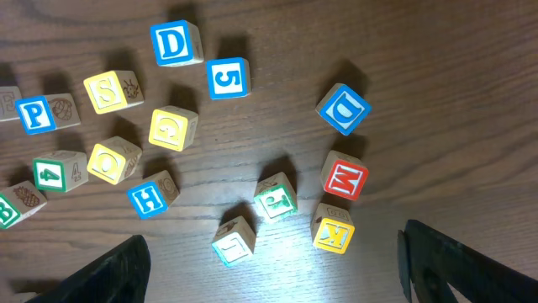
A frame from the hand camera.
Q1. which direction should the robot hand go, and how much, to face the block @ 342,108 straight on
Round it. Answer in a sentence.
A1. You point straight at the block @ 342,108 after moving 6 cm right and 1 cm up.

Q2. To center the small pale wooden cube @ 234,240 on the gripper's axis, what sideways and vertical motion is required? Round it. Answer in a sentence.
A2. The sideways and vertical offset from the gripper's axis to the small pale wooden cube @ 234,240 is 3 cm left and 11 cm down.

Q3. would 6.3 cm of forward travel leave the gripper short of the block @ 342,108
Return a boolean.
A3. true

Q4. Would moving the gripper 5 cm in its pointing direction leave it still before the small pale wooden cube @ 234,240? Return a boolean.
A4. true

